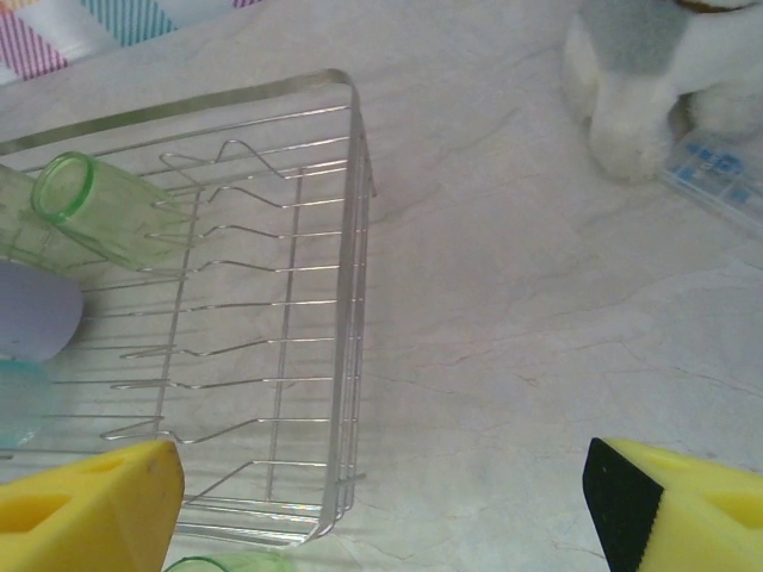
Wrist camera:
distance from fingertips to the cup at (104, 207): 37.2 centimeters
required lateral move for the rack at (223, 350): left
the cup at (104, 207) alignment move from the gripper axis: left by 22.2 centimeters and down by 3.6 centimeters
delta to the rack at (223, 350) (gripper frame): left by 13.6 centimeters, down by 15.8 centimeters and forward by 27.4 centimeters
